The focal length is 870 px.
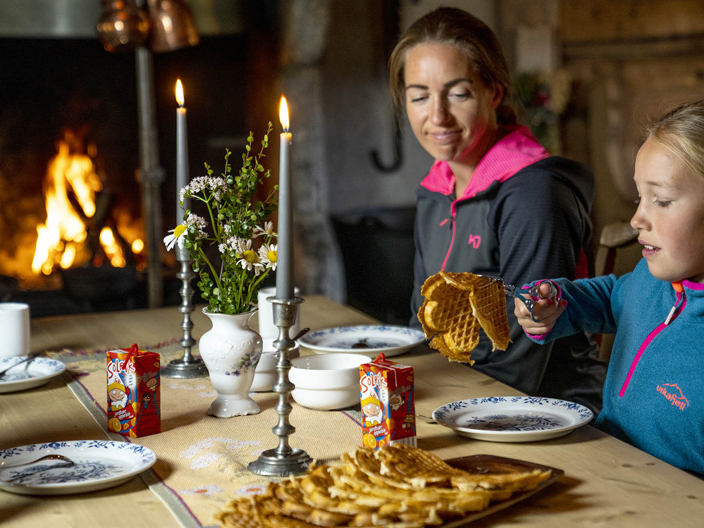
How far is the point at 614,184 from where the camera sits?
4.55 m

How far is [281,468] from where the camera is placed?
1.10 meters

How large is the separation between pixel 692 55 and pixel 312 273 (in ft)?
7.64

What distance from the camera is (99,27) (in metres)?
3.27

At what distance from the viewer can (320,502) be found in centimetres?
90

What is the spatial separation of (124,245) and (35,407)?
269cm

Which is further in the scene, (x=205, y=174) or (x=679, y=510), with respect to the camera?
(x=205, y=174)

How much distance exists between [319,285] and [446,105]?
2.28 meters

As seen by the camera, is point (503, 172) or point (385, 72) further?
point (385, 72)

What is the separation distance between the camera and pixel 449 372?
162cm

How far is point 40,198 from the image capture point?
3.94m

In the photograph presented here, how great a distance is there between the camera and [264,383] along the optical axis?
150 centimetres

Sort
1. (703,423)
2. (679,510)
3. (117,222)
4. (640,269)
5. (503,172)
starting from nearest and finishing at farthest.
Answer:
1. (679,510)
2. (703,423)
3. (640,269)
4. (503,172)
5. (117,222)

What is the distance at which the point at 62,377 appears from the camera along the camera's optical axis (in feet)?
5.38

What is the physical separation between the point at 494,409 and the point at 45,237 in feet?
10.1

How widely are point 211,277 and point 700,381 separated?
234 cm

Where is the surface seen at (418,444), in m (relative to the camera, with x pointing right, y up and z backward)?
(0.09, -0.25, -1.21)

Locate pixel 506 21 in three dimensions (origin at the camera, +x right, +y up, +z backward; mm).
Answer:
(795, 1245, -4424)

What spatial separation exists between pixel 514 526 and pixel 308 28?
130 inches

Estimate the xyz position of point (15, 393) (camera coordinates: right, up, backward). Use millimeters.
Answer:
(-585, -226, -1539)

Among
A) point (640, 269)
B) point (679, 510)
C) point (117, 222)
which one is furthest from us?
point (117, 222)

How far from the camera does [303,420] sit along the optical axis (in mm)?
1330
